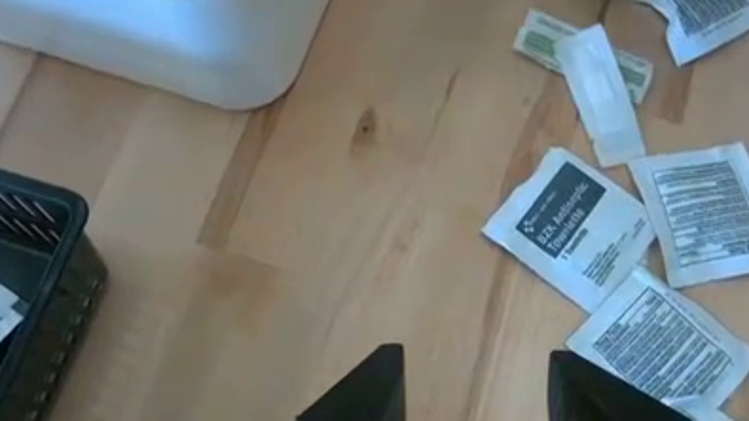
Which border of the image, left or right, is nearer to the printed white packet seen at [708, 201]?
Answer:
right
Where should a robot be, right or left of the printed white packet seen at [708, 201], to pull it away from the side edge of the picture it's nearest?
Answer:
left
